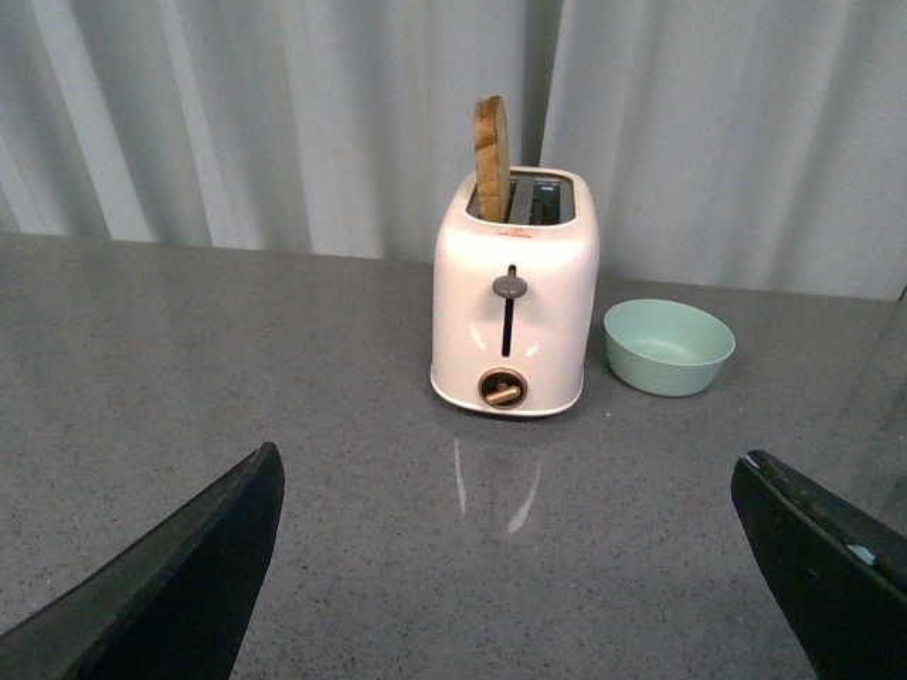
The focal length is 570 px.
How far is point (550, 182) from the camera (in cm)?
55.0
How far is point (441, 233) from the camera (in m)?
0.429
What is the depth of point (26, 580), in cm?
34.5
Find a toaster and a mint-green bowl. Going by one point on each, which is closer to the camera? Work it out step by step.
Toaster: at (515, 279), depth ≈ 38.7 cm
Mint-green bowl: at (669, 347), depth ≈ 58.0 cm
Comparison: 38.7 < 58.0
Answer: toaster
